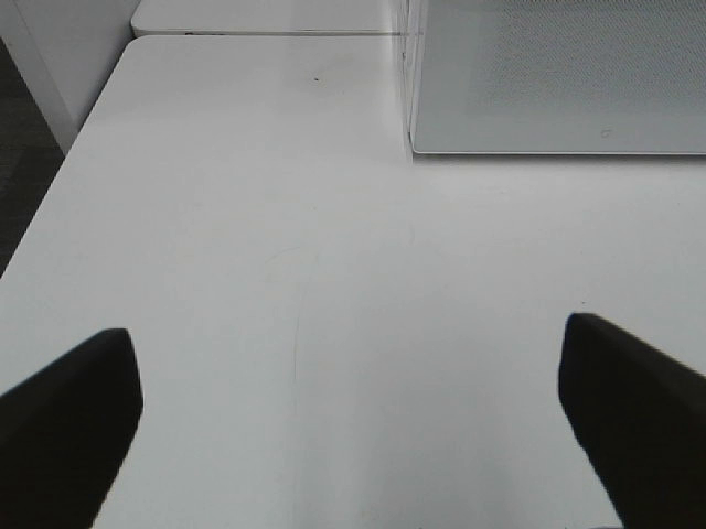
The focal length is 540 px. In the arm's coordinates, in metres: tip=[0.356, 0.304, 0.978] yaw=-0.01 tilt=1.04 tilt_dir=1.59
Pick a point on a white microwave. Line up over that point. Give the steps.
White microwave: at (563, 77)
Spot straight below the gripper: below the picture
Offset right in the picture ≈ 0.176 m
Offset up in the picture ≈ 0.344 m
Picture right, in the arm's axes = (cos(yaw), sin(yaw)) = (cos(-0.01), sin(-0.01)) = (1.000, -0.010)
Picture up, in the arm's axes = (-sin(yaw), cos(yaw)) = (0.010, 1.000)
Move = offset right × picture right + offset up × picture up = 0.176 × (1.000, -0.010) + 0.344 × (0.010, 1.000) = (0.179, 0.342) m
Goal = tip + move = (0.356, 0.304) + (0.179, 0.342) = (0.535, 0.646) m
Length of the move = √(0.179² + 0.342²) = 0.386 m
Lined up to begin with (within 0.02 m)? 0.386 ≥ 0.02, so no
